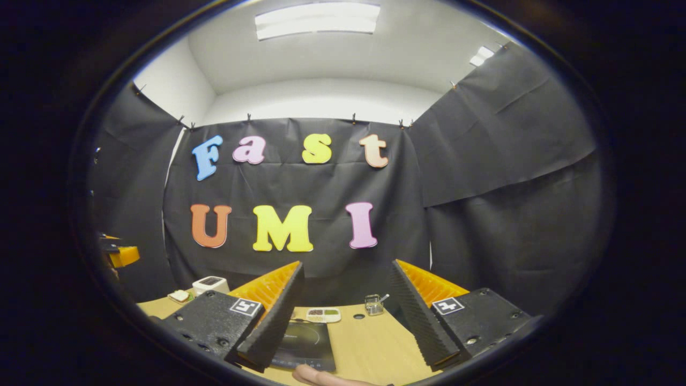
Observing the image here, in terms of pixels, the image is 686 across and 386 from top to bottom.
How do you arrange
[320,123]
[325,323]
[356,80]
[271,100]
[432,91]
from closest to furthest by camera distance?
[325,323] → [320,123] → [271,100] → [356,80] → [432,91]

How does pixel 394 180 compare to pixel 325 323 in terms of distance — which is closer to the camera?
pixel 325 323

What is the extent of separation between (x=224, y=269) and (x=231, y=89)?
3243 millimetres

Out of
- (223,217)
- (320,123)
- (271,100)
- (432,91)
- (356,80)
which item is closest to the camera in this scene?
(223,217)

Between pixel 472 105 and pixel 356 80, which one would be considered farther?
pixel 356 80

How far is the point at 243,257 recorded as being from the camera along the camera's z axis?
83.8 cm

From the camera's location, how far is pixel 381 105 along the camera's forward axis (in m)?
1.782

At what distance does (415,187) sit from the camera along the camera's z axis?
3.545 ft

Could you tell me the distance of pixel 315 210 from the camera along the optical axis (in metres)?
1.015

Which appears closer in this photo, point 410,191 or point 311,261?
point 311,261

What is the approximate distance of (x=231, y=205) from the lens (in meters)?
0.901

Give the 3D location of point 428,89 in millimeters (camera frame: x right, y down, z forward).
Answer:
(1510, -2197, 2246)

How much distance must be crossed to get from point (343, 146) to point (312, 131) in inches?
10.82

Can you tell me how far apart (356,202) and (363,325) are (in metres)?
0.774

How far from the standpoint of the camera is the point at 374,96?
1.912 meters

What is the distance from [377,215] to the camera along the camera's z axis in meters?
1.016

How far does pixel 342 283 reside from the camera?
898 millimetres

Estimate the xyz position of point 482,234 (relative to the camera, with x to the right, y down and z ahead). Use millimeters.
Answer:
(648, 197, 603)

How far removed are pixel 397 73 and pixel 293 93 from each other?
5.682ft

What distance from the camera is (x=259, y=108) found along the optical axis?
1.745 meters

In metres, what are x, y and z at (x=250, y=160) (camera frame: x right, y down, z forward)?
(-0.639, -0.285, 1.012)

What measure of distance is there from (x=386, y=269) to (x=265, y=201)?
869 millimetres

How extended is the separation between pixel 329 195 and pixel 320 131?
58.0 centimetres
